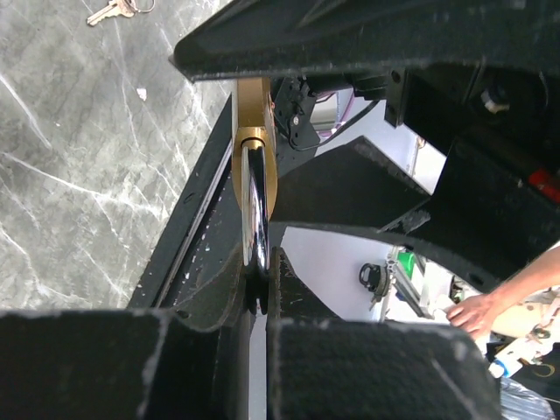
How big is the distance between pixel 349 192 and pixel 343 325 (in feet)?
0.460

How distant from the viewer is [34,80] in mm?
208

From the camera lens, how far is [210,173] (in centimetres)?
33.0

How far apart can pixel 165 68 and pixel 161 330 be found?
29.2 cm

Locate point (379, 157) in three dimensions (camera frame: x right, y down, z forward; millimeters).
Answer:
(52, -29, 178)

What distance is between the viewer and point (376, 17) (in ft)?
0.251

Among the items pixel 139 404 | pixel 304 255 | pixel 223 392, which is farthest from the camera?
pixel 304 255

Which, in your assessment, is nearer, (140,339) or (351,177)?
(140,339)

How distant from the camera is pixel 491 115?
13.1 centimetres

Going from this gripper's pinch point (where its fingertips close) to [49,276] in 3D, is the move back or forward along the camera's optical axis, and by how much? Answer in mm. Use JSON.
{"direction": "forward", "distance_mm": 71}

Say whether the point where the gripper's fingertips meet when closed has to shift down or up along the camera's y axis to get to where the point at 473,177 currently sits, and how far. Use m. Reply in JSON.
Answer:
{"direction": "up", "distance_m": 0.032}

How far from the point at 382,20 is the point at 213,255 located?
0.285m

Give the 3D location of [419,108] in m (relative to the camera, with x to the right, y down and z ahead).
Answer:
(0.067, -0.050, 0.163)

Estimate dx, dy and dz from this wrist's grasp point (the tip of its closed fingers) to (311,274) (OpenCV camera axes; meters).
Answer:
(0.051, 0.070, 0.333)

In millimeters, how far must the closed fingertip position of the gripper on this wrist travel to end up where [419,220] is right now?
73

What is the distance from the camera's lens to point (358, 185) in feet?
0.560

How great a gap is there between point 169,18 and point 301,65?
249 mm

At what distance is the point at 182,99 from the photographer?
297 millimetres

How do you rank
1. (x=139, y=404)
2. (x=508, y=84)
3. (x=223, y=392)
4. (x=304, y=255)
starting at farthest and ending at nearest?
(x=304, y=255) > (x=508, y=84) > (x=223, y=392) > (x=139, y=404)

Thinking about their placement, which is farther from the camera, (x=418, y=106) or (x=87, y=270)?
(x=87, y=270)

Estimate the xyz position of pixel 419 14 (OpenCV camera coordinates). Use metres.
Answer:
(0.030, -0.043, 0.073)

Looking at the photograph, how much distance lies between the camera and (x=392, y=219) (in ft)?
0.522

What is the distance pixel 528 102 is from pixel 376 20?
0.075 meters

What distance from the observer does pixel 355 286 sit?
2.015 feet

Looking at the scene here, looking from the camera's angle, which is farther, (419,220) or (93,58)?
(93,58)

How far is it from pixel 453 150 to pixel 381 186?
38mm

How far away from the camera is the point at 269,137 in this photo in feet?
0.369
